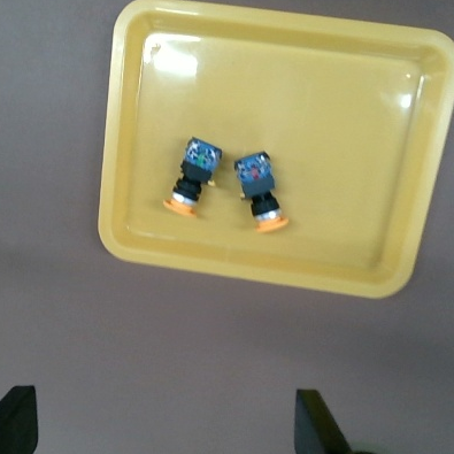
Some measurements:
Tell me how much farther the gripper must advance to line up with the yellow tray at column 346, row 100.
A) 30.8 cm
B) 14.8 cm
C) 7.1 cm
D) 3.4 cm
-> A) 30.8 cm
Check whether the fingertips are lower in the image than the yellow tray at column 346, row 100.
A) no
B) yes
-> B) yes
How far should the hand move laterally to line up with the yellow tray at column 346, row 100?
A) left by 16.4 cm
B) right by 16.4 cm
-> B) right by 16.4 cm
